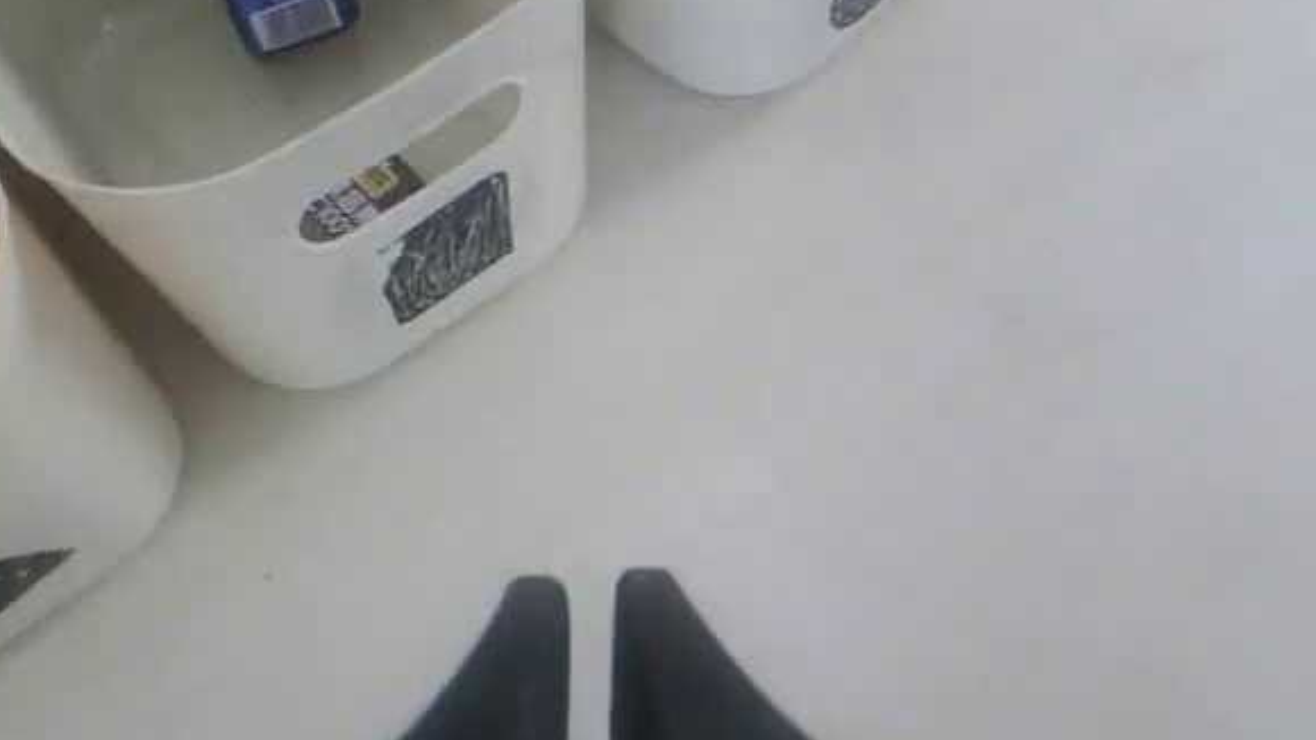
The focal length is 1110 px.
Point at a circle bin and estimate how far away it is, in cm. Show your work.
Location: (321, 262)
Edge pixels: (7, 149), (584, 149)
Apparent size = 584 - 7 = 577 px
Physical size ≈ 18.2 cm
Distance from the camera = focal length * physical size / apparent size = 1110 * 18.2 / 577 = 35.0 cm
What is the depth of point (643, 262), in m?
0.430
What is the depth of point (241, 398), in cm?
41.9
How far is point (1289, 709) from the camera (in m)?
0.343
